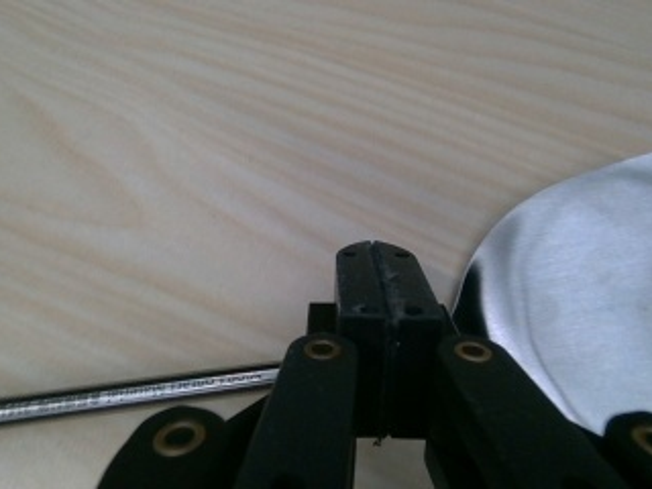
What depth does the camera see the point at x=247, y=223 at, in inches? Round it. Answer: 5 in or so.
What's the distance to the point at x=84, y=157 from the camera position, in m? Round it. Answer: Looks like 0.14 m.
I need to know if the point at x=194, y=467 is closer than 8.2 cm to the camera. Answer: Yes
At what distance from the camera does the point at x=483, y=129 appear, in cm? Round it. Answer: Maybe 15 cm.
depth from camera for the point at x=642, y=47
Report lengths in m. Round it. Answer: That's 0.16 m.
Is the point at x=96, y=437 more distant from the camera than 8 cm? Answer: Yes
